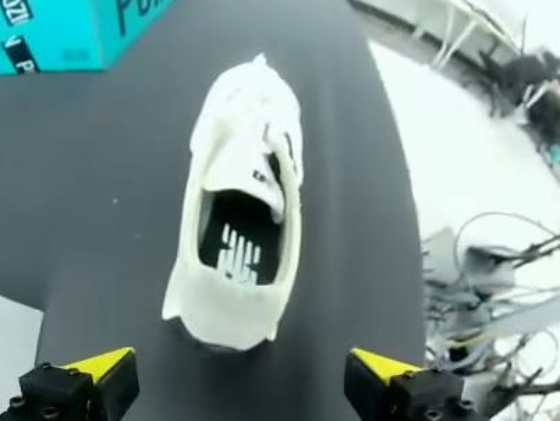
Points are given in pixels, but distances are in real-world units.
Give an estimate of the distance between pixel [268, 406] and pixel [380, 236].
0.201 m
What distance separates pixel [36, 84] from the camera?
0.290 m
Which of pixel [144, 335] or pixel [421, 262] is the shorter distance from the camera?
pixel [144, 335]
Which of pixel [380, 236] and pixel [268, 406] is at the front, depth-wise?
pixel [268, 406]
